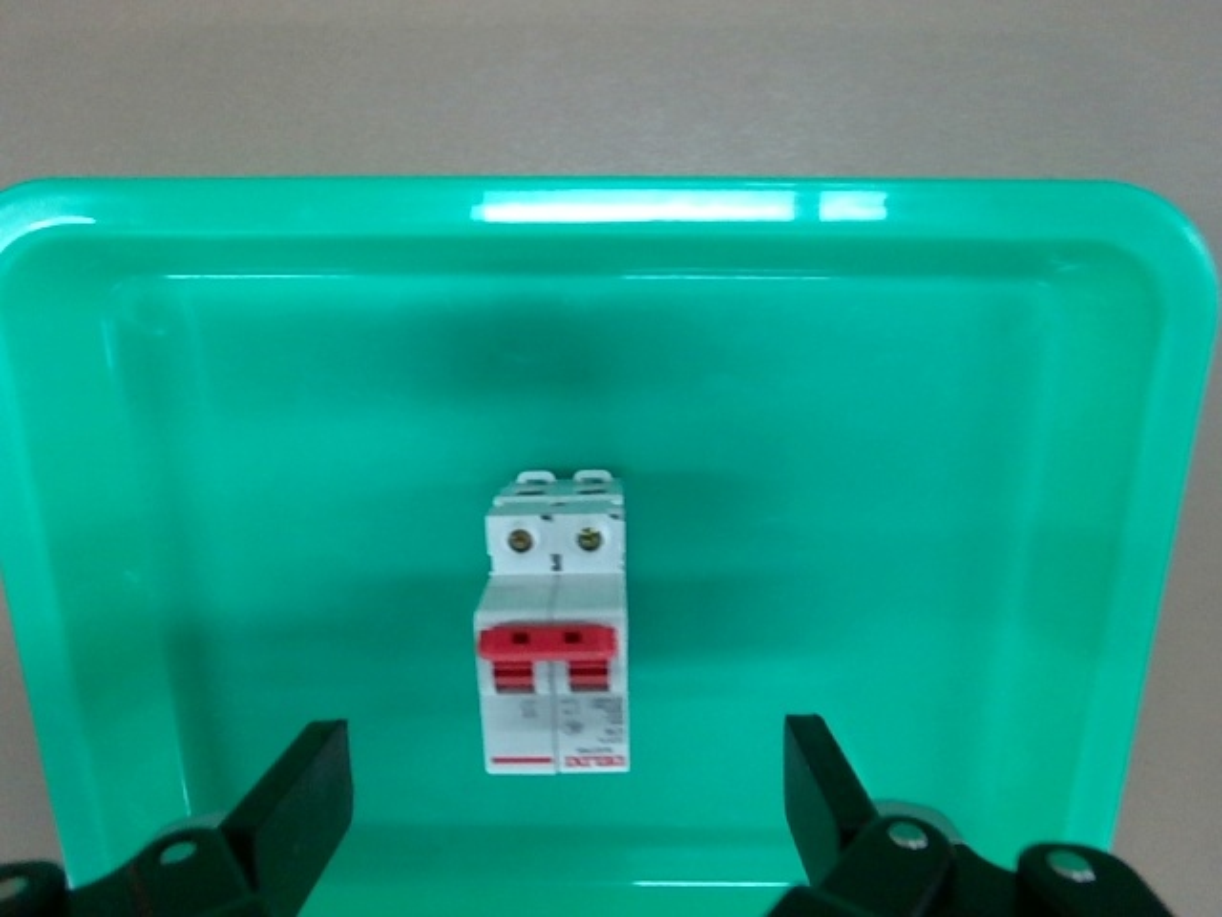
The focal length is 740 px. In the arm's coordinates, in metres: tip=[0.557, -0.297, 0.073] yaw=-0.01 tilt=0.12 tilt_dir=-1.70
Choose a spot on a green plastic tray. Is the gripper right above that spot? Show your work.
Green plastic tray: at (888, 411)
Spot straight below the gripper: (570, 700)
Error right in the image ~ 0.094 m
Error up in the image ~ 0.057 m
Image right, in the arm's axes = (cos(yaw), sin(yaw)) = (cos(-0.01), sin(-0.01)) = (1.000, -0.010)
Image up, in the arm's axes = (-sin(yaw), cos(yaw)) = (0.010, 1.000)
Move = error right * image right + error up * image up = 0.094 * (1.000, -0.010) + 0.057 * (0.010, 1.000) = (0.095, 0.056) m
Target = tip + move = (0.557, -0.297) + (0.095, 0.056) = (0.652, -0.241) m
Length of the move = sqrt(0.095**2 + 0.056**2) = 0.110 m
Lined up (within 0.02 m)? 0.110 >= 0.02, so no
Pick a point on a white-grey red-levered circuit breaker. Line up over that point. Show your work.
White-grey red-levered circuit breaker: at (554, 612)
Spot straight below the gripper: (570, 700)
Error right in the image ~ -0.003 m
Error up in the image ~ 0.021 m
Image right, in the arm's axes = (cos(yaw), sin(yaw)) = (cos(-0.01), sin(-0.01)) = (1.000, -0.010)
Image up, in the arm's axes = (-sin(yaw), cos(yaw)) = (0.010, 1.000)
Move = error right * image right + error up * image up = -0.003 * (1.000, -0.010) + 0.021 * (0.010, 1.000) = (-0.003, 0.021) m
Target = tip + move = (0.557, -0.297) + (-0.003, 0.021) = (0.554, -0.276) m
Length of the move = sqrt((-0.003)**2 + 0.021**2) = 0.021 m
Lined up before moving (within 0.02 m)? 0.021 >= 0.02, so no
